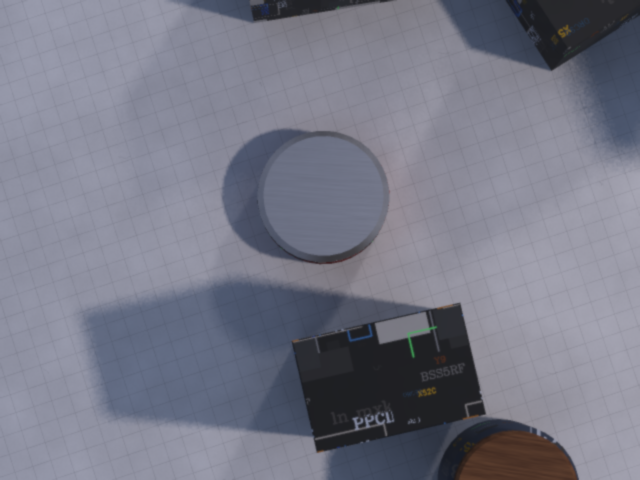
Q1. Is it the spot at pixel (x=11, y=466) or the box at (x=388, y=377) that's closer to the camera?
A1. the box at (x=388, y=377)

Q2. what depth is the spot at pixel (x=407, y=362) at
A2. approx. 95.5 cm

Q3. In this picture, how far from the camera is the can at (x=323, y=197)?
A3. approx. 109.6 cm

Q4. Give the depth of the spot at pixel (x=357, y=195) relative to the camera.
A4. approx. 109.6 cm

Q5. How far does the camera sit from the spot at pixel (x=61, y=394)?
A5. approx. 112.3 cm

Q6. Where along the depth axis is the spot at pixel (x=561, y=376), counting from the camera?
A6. approx. 112.4 cm

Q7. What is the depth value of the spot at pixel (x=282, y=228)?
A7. approx. 109.5 cm

